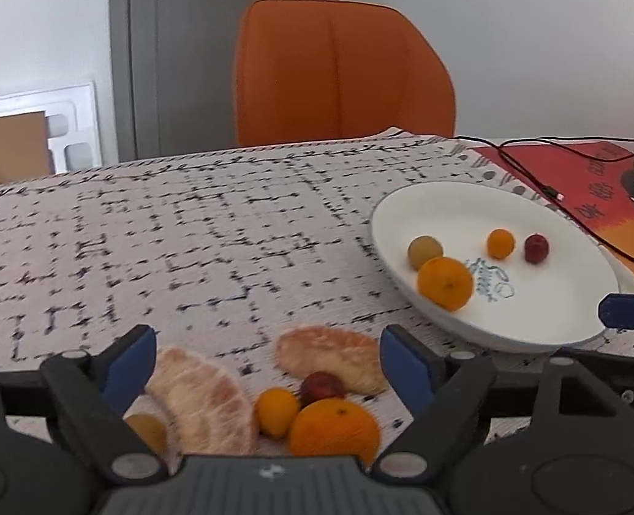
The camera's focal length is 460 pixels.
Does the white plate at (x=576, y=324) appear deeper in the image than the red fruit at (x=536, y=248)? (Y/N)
N.
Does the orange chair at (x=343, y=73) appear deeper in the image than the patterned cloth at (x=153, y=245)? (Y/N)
Y.
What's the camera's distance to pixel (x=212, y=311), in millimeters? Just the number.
287
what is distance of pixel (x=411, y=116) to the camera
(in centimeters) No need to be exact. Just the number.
87
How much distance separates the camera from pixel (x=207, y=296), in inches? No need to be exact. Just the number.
12
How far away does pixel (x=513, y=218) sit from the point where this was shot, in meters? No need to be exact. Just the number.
0.39
